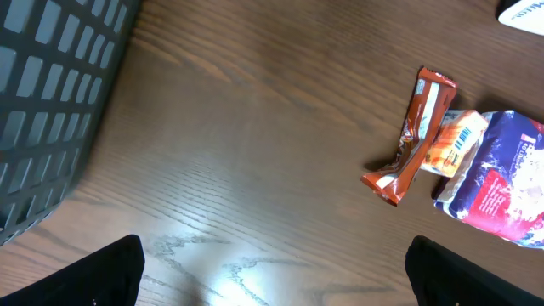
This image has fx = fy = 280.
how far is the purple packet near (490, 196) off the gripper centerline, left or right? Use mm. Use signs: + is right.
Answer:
236
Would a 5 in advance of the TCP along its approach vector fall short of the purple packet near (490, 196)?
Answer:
yes
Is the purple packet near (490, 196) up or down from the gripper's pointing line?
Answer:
down
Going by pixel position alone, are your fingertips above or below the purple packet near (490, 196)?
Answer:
below
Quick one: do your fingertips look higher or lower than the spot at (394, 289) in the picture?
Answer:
higher
